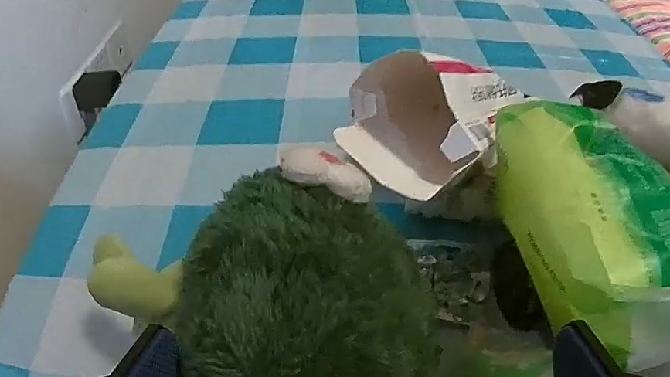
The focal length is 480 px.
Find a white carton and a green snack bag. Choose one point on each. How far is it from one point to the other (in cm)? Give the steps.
White carton: pixel (423, 110), depth ~ 21.0 cm
Green snack bag: pixel (616, 246), depth ~ 15.6 cm
Gap in the image plane ~ 8.7 cm
Depth gap = 21.0 - 15.6 = 5.4 cm
Total distance = sqrt(gap in the image plane**2 + depth gap**2) = sqrt(8.7**2 + 5.4**2) = 10.2 cm
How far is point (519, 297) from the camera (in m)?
0.21
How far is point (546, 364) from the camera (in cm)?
14.7
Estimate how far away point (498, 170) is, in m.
0.21
